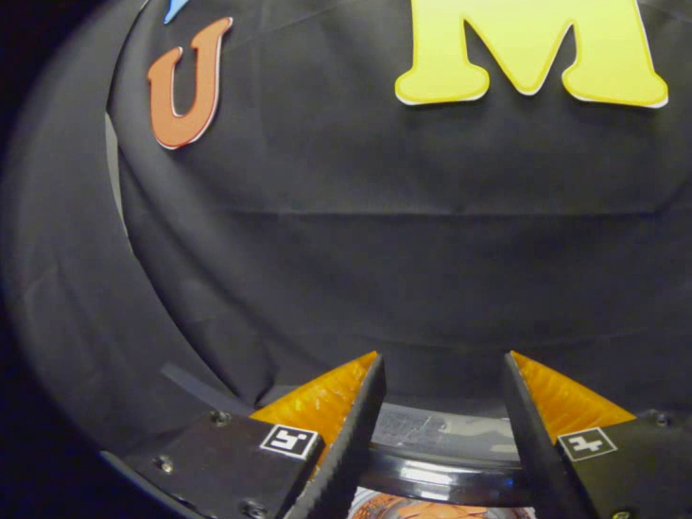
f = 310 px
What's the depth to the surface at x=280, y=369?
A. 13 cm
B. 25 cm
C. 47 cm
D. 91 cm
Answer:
D.
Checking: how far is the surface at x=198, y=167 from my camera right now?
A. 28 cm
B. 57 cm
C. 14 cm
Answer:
B.
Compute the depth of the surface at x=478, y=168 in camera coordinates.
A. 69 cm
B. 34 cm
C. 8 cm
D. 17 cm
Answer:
B.
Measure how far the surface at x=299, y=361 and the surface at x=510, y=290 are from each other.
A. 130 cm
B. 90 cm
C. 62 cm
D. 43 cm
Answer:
C.
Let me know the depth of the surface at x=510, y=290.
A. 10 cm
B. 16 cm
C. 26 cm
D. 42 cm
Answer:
D.
